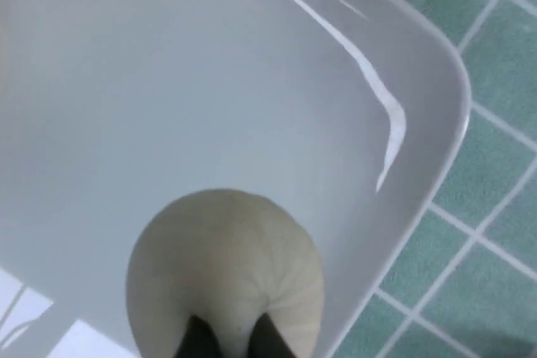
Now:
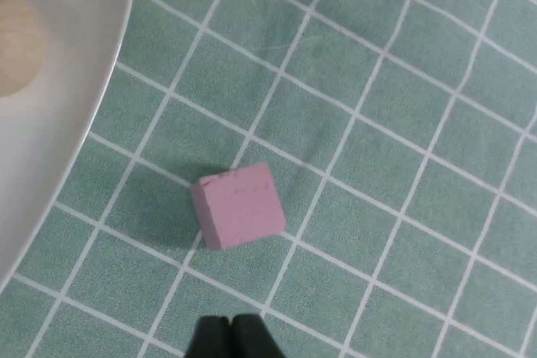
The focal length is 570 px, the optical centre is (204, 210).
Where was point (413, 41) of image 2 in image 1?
out of view
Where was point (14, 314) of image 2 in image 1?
out of view
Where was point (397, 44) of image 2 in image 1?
out of view
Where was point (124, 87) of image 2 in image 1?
[412, 224]
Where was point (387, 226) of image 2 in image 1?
out of view
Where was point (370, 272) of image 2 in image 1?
out of view
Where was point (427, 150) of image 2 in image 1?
out of view
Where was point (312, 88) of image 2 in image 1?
out of view
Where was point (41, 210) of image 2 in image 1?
out of view
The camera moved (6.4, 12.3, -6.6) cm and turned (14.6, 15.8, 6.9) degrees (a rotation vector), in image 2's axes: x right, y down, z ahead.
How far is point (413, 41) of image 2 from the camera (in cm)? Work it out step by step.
In image 1: out of view, so can't triangulate
Estimated depth ≈ 32.6 cm
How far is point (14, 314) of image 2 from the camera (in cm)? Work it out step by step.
In image 1: out of view, so can't triangulate
Estimated depth ≈ 28.2 cm
